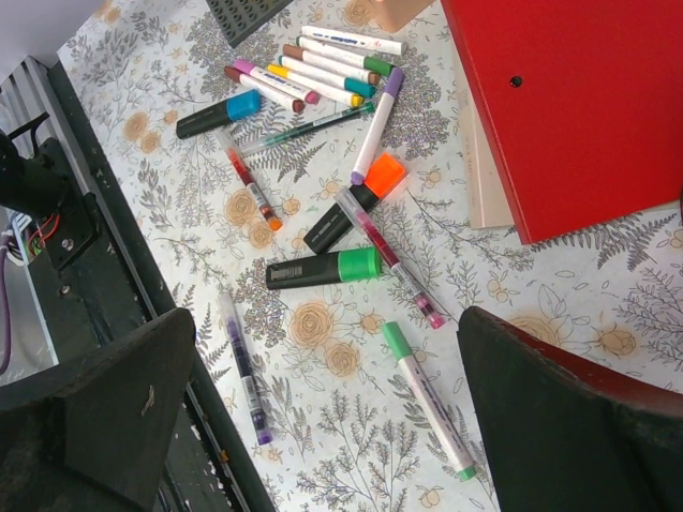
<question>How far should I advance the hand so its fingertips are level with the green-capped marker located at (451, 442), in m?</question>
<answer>0.027</answer>
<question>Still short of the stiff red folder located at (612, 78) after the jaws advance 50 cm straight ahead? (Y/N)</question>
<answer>N</answer>
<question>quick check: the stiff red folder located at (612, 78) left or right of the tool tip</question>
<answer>right</answer>
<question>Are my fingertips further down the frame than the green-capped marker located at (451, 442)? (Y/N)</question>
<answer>N</answer>
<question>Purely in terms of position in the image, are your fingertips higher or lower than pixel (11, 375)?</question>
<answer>higher</answer>
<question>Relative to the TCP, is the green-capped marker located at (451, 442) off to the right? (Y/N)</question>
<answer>Y</answer>
